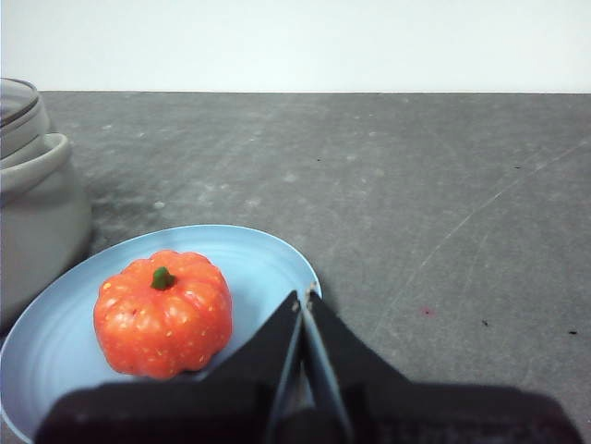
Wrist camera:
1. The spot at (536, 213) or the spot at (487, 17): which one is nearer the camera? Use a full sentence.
Comparing how far the spot at (536, 213) and the spot at (487, 17) are from the camera, the nearer is the spot at (536, 213).
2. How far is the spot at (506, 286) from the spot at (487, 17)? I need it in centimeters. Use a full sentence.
The Euclidean distance from the spot at (506, 286) to the spot at (487, 17) measures 51.4 cm.
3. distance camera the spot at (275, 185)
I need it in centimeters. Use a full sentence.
The range from the camera to the spot at (275, 185) is 46.6 cm.
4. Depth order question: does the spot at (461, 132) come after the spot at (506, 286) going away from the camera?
Yes.
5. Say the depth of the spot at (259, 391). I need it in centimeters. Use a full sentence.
The z-distance from the camera to the spot at (259, 391) is 6.2 cm.
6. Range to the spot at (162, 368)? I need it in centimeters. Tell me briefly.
The scene depth at the spot at (162, 368) is 22.9 cm.
